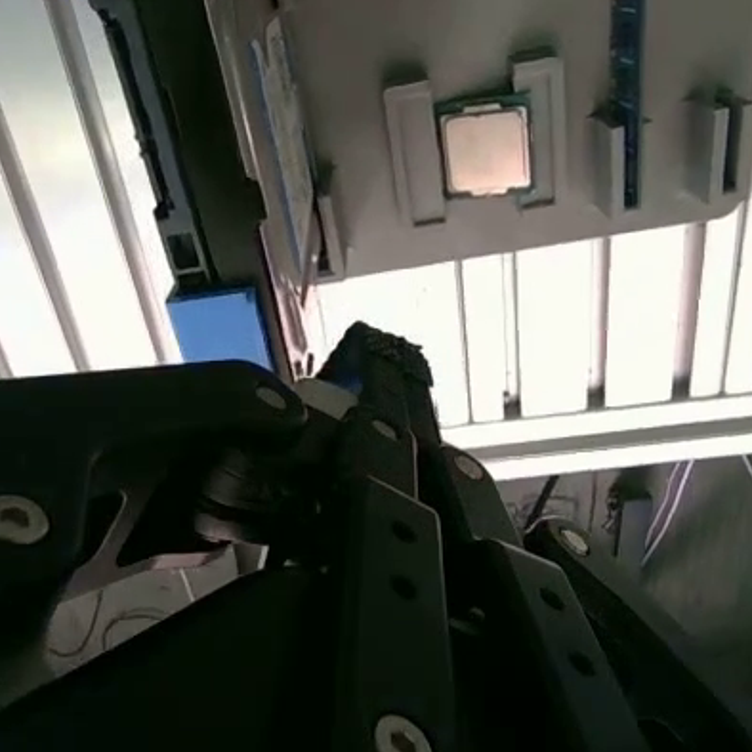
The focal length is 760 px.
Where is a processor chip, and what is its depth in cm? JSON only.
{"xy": [487, 136], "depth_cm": 28.3}
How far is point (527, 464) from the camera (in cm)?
38.3
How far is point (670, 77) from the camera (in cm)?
27.8
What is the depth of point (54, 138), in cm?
30.7
